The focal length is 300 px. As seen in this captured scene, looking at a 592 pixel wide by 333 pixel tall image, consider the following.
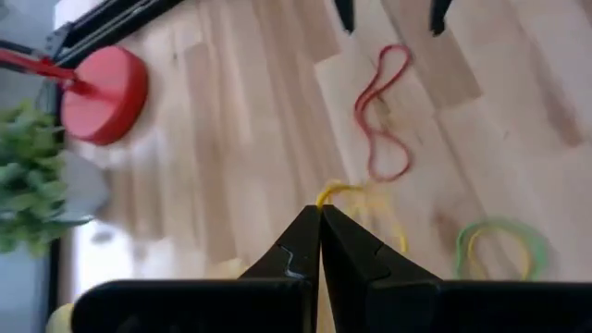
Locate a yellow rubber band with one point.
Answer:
(338, 191)

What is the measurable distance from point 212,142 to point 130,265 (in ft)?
0.58

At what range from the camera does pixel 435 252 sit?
23.7 centimetres

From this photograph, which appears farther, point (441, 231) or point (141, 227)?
point (141, 227)

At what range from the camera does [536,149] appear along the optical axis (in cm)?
22.9

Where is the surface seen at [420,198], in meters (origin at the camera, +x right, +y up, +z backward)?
(0.103, -0.025, -0.252)

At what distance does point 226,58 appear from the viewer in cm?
37.9

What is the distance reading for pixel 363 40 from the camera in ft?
1.02

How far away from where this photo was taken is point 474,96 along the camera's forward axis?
0.26m

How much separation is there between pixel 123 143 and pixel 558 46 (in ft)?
1.61

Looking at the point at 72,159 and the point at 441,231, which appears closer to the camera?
the point at 441,231

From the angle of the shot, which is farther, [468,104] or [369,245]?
[468,104]

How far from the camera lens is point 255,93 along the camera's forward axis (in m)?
0.35

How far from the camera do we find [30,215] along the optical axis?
301mm

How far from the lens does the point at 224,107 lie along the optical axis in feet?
1.18

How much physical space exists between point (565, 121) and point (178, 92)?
40.7 centimetres

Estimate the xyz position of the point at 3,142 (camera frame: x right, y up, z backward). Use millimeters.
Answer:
(-289, 26, -290)

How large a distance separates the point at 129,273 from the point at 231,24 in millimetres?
336
